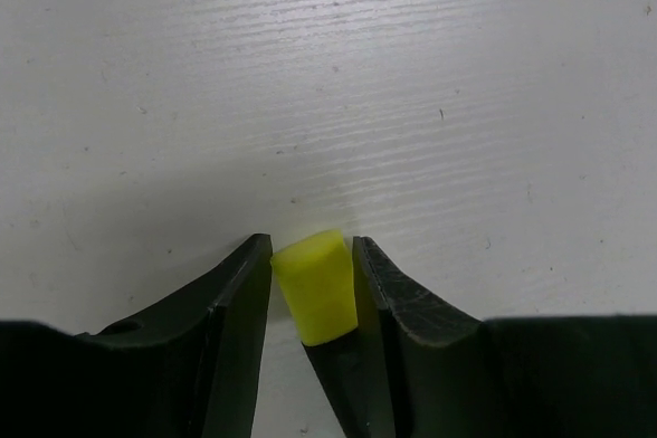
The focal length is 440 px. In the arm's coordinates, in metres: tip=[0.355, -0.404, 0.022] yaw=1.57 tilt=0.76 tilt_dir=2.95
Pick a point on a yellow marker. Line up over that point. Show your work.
Yellow marker: pixel (314, 268)
Going straight down, the gripper lands at: (311, 243)
Error right in the image ≈ 0.000 m
Error up in the image ≈ -0.007 m
Image right, in the arm's axes = (cos(yaw), sin(yaw)) = (cos(1.57), sin(1.57)) = (0.001, 1.000)
Image up, in the arm's axes = (-sin(yaw), cos(yaw)) = (-1.000, 0.001)
Move = error right × image right + error up × image up = 0.000 × (0.001, 1.000) + (-0.007) × (-1.000, 0.001) = (0.007, 0.000) m
Goal = tip + move = (0.355, -0.404) + (0.007, 0.000) = (0.362, -0.404) m
Distance to move = √(0.007² + 0.000²) = 0.007 m
Lined up before the move (within 0.02 m)? 0.007 < 0.02, so yes
